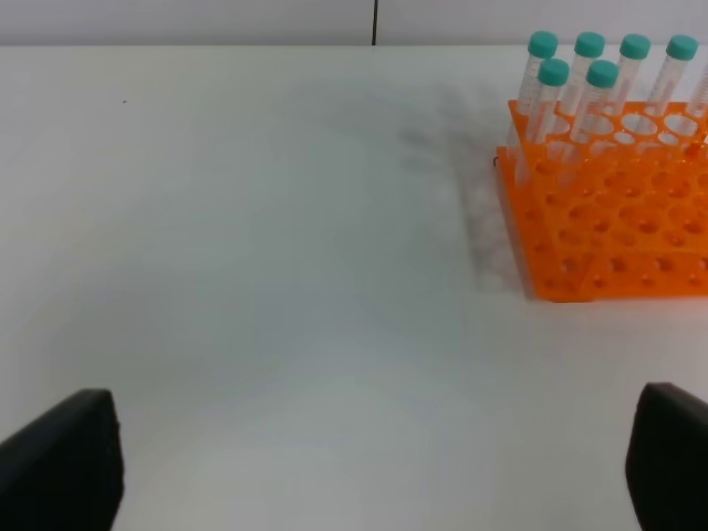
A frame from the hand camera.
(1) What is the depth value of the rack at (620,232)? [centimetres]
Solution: 47.6 cm
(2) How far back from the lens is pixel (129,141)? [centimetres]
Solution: 58.8 cm
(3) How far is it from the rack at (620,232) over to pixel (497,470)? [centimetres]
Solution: 19.1 cm
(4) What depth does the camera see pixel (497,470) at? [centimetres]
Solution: 40.6 cm
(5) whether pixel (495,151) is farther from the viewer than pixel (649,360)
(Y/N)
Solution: Y
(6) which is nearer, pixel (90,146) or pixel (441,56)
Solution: pixel (90,146)
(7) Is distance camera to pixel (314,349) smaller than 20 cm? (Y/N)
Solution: N
